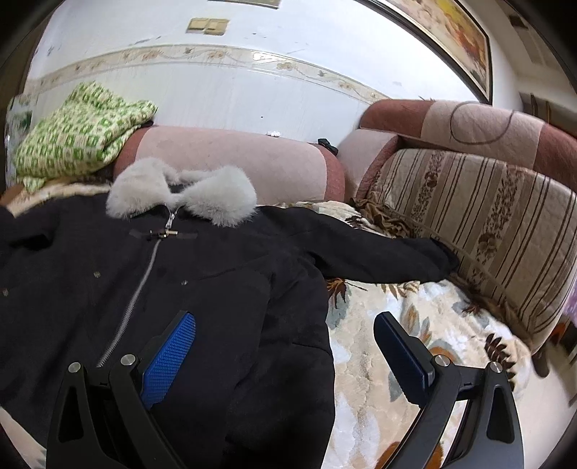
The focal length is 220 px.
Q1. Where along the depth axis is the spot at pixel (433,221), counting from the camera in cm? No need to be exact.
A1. Close to 50 centimeters.

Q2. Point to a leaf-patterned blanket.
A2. (426,325)

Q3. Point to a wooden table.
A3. I can't spot any wooden table.

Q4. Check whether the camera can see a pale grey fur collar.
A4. yes

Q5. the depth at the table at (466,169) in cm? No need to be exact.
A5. No table in view, so I can't say.

